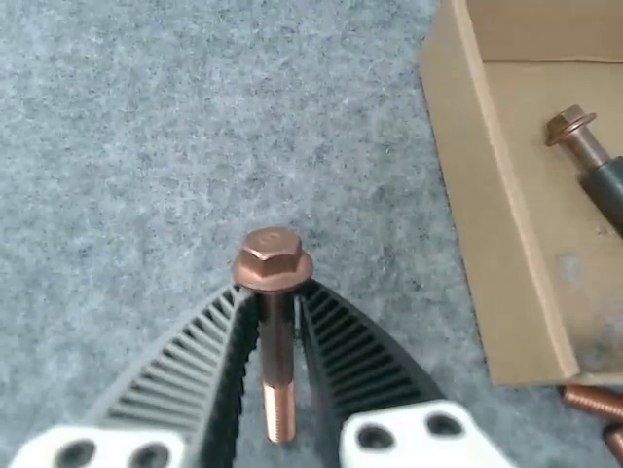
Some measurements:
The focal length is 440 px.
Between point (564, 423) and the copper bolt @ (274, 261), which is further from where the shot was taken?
I'd go with point (564, 423).

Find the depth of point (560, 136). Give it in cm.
I'd estimate 21.4 centimetres.

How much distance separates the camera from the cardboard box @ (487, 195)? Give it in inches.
6.6 inches from the camera.

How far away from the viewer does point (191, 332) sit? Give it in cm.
10.2 centimetres, roughly.

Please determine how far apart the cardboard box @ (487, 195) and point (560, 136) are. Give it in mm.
Looks like 78 millimetres.

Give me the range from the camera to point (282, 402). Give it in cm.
Its depth is about 14.2 centimetres.

